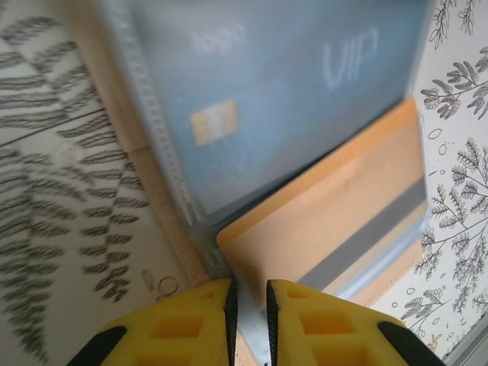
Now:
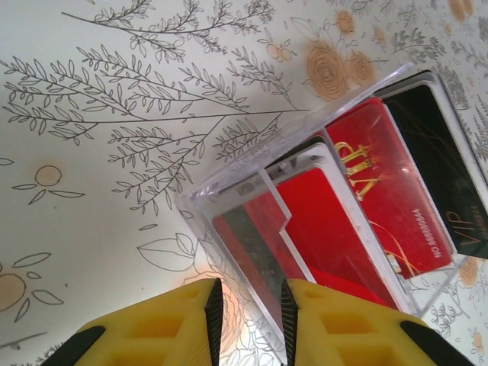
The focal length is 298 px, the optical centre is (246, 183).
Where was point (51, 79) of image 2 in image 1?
out of view
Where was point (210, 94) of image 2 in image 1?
out of view
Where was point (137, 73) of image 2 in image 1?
out of view
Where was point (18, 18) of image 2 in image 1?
out of view
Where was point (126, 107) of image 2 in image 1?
out of view
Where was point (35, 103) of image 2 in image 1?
out of view
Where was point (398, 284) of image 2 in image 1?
moved
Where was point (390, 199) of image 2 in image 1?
out of view
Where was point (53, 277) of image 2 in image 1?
out of view
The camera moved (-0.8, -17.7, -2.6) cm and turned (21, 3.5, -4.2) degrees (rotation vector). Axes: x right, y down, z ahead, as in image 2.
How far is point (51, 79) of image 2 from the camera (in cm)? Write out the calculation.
In image 1: out of view, so can't triangulate
Depth ≈ 11.7 cm
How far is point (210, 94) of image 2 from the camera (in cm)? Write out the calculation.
In image 1: out of view, so can't triangulate
Depth ≈ 15.5 cm
